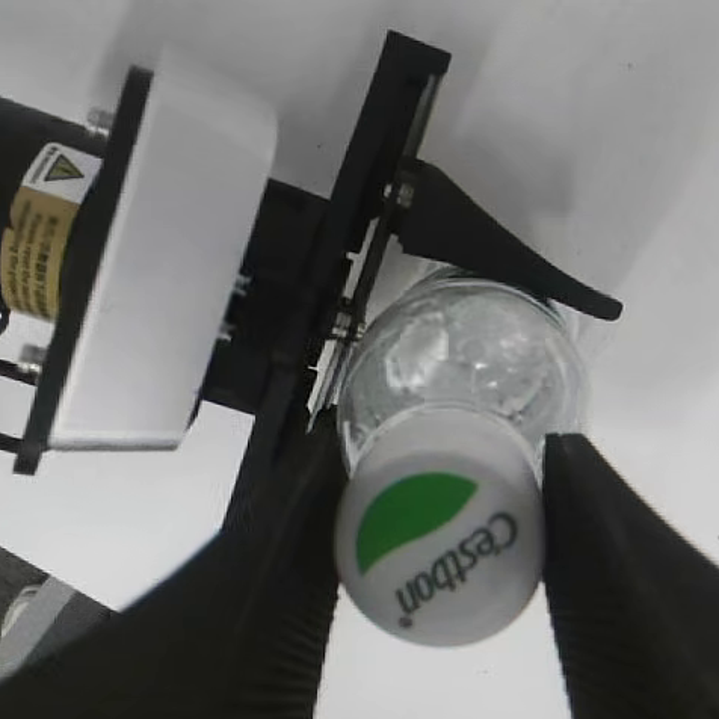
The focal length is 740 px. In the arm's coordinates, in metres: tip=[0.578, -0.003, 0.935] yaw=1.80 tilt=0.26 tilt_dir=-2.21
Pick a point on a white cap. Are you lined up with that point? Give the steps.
White cap: pixel (435, 544)
Going straight down, the gripper lands at: (445, 490)
Gap right in the picture: about 0.002 m
Gap up in the picture: about 0.000 m
Picture right, in the arm's axes = (cos(yaw), sin(yaw)) = (cos(1.80), sin(1.80)) = (-0.227, 0.974)
Picture up, in the arm's axes = (-sin(yaw), cos(yaw)) = (-0.974, -0.227)
Move = gap right * picture right + gap up * picture up = 0.002 * (-0.227, 0.974) + 0.000 * (-0.974, -0.227) = (0.000, 0.002) m
Goal = tip + move = (0.578, -0.003) + (0.000, 0.002) = (0.578, -0.001) m
Distance to move = sqrt(0.000^2 + 0.002^2) = 0.002 m
Lined up (within 0.02 m)? 0.002 < 0.02, so yes
